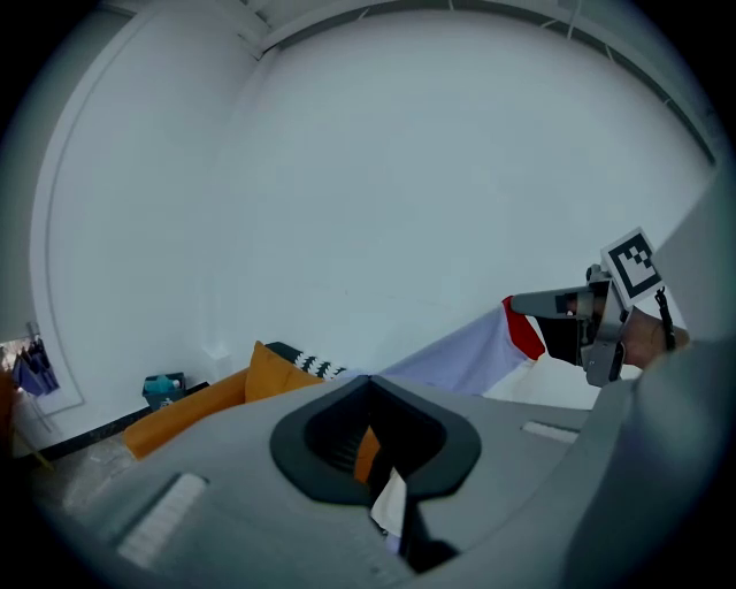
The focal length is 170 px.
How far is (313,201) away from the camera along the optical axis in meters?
0.58

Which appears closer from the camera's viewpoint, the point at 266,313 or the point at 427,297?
the point at 427,297

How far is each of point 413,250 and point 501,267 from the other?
0.26 meters

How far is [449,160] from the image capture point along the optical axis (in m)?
0.42

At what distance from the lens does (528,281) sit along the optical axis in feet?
1.28

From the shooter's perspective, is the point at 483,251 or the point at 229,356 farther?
the point at 229,356

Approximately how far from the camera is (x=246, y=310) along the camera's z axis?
0.75 meters

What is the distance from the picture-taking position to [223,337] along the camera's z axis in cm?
86.8

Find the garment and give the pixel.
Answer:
(466, 354)

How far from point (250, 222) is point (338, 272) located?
535mm

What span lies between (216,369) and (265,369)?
2.324 feet

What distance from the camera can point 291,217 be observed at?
61.5 centimetres

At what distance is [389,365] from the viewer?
0.55 m

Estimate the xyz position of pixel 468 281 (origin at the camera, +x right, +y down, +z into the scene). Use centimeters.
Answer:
(28.8, -2.7, 44.9)

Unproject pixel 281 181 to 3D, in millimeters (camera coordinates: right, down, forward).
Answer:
(-360, -463, 617)

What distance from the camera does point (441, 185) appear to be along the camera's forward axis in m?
0.44

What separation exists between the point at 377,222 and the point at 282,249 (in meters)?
0.39

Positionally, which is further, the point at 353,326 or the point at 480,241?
the point at 353,326
